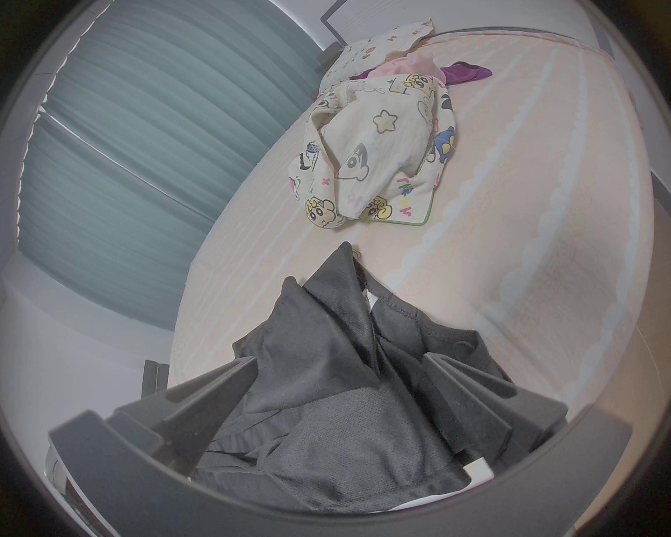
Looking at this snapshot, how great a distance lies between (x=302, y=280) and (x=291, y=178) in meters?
0.152

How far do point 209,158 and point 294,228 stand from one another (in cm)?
141.2

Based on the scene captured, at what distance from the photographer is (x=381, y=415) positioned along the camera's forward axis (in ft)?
0.319

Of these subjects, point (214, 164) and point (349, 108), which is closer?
point (349, 108)

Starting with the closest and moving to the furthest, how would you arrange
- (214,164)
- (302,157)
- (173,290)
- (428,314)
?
1. (428,314)
2. (302,157)
3. (214,164)
4. (173,290)

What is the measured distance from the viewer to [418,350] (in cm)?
11.1

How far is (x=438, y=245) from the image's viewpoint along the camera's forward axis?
0.139m

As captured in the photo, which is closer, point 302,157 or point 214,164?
point 302,157

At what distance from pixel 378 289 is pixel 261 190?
1.873ft

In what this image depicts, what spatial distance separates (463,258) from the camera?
121 millimetres

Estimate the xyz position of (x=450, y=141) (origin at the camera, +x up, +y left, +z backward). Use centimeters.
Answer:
(13.2, -11.9, -14.3)

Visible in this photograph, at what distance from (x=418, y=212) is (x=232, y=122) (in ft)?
5.123

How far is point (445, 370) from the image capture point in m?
0.067

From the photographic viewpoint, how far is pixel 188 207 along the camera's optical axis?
120.2 cm

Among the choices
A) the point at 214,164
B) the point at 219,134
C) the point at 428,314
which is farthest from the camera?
the point at 214,164

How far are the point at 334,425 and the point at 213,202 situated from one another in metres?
1.691

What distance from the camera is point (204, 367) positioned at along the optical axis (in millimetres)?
322

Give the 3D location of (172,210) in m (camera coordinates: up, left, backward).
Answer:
(0.486, 1.357, -1.149)

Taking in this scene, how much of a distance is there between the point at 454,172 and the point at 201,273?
3.033 ft

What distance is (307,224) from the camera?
0.891 ft

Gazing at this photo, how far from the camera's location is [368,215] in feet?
0.623

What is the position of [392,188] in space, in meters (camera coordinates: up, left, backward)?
(0.076, -0.054, -0.159)
